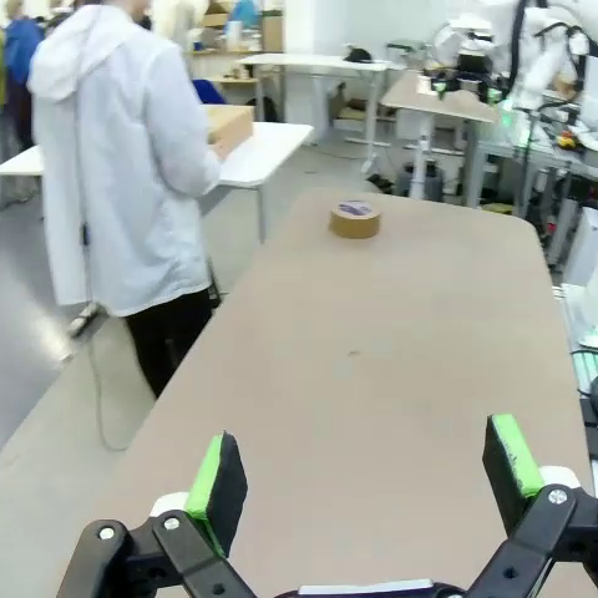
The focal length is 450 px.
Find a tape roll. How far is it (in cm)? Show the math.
Position in the image: (356, 221)
Endpoints: (331, 216), (379, 221)
Size in pixels = sqrt((379 - 331)**2 + (221 - 216)**2) = 48 px
Actual size ~ 10.2 cm
Distance = focal length * actual size / size in pixels = 450 * 10.2 / 48 = 95.6 cm
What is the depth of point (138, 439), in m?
0.530
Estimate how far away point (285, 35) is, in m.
3.419
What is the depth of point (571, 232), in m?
2.402
